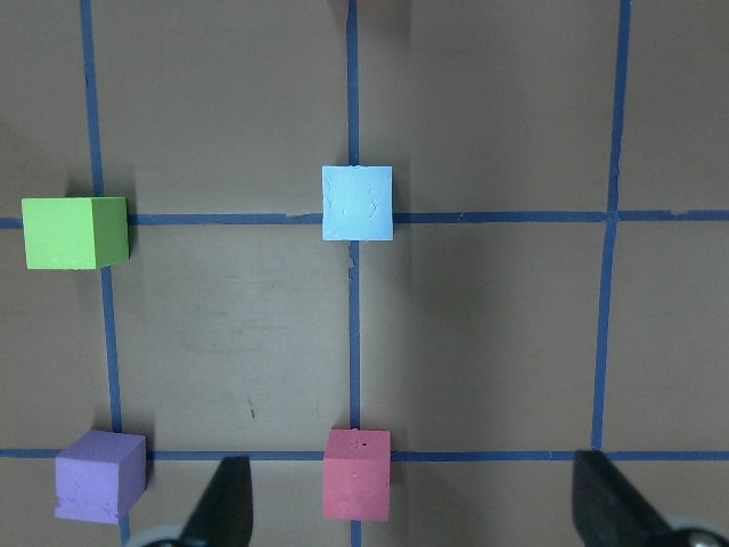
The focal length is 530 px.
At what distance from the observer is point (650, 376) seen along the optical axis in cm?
51.3

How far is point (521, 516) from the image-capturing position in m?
0.539

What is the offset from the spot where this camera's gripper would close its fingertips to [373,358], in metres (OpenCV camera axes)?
(-0.008, 0.026, 0.356)

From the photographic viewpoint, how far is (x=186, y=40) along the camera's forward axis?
475 mm

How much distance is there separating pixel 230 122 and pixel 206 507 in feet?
1.393

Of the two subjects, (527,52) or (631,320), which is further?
(631,320)

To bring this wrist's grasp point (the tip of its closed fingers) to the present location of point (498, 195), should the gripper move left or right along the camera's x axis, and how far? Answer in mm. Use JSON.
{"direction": "right", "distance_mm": 108}

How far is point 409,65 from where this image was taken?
0.474 m

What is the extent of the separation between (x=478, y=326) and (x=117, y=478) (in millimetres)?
366

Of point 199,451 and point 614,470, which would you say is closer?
point 614,470

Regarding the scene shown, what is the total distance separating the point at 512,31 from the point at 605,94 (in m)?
0.101

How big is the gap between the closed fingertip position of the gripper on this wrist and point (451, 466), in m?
0.403

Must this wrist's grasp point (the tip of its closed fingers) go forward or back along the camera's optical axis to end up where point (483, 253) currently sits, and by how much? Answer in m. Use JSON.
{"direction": "forward", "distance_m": 0.338}

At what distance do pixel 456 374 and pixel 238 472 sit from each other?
15.89 inches

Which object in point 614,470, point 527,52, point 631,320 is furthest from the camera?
point 631,320

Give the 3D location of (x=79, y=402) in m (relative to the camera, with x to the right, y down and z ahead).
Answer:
(-0.293, 0.132, 0.531)

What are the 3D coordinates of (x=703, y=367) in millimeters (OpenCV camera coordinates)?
(325, 92, 511)

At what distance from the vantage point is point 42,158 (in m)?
0.494

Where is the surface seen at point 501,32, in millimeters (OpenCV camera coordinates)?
(118, -213, 468)

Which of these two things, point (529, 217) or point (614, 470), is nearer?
point (614, 470)

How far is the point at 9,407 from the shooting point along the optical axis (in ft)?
1.747

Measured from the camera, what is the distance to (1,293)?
514mm

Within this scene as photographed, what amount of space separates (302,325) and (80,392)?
236mm

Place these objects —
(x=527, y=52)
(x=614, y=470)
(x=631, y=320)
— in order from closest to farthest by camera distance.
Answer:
1. (x=614, y=470)
2. (x=527, y=52)
3. (x=631, y=320)

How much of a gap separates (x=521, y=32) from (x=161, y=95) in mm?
330

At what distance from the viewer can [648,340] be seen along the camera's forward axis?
50.8 centimetres

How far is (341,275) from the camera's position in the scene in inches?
19.90
